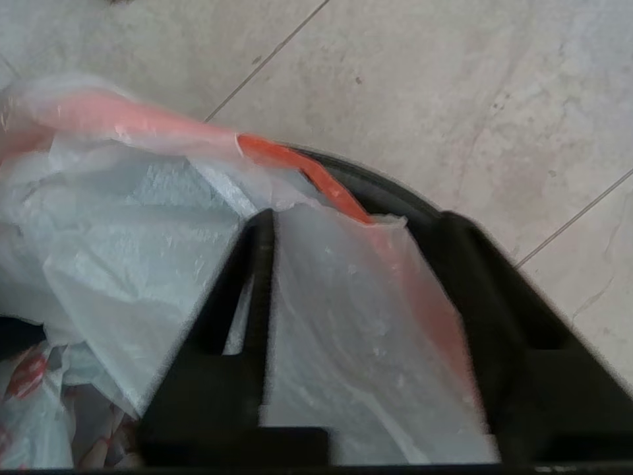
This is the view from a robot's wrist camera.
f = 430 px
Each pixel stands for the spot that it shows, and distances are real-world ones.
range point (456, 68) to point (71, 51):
394 mm
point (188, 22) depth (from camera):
424 mm
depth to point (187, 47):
426 mm
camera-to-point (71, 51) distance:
446 mm
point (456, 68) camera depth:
388 mm
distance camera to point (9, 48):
459 mm
